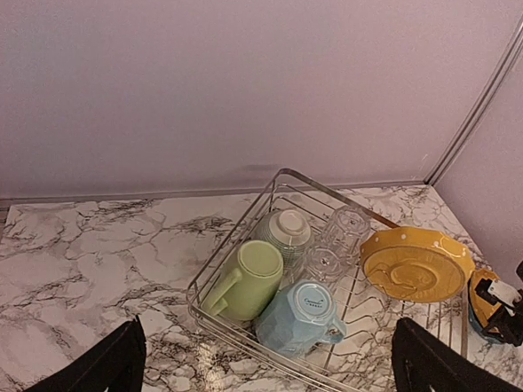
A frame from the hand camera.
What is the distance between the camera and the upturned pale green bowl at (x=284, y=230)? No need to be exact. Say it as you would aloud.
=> four hundred seventy-two millimetres
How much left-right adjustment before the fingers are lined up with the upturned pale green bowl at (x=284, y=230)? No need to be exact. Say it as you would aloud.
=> right: twenty-nine millimetres
